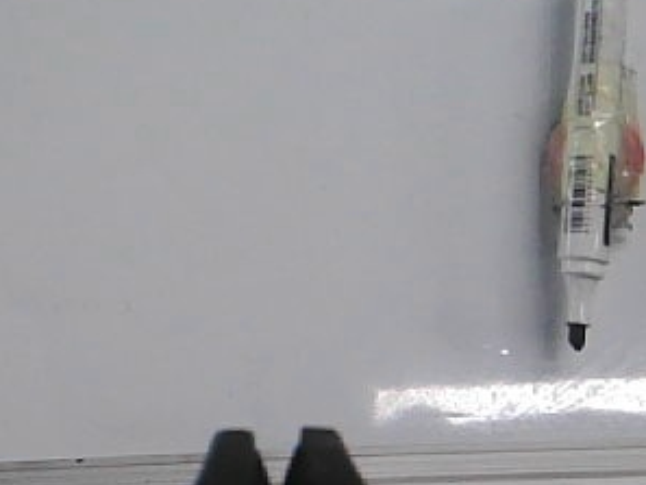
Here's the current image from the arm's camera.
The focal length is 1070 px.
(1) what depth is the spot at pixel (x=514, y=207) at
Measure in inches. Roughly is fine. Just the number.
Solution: 14
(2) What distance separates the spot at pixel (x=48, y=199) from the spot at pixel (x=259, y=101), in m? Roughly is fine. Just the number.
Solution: 0.08
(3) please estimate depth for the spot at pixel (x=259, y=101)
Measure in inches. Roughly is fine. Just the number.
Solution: 14
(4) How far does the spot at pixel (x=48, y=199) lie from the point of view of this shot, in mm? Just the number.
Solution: 345
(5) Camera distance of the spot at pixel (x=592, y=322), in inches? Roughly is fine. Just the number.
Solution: 13
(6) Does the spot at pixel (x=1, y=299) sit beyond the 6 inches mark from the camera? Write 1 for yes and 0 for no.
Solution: 1
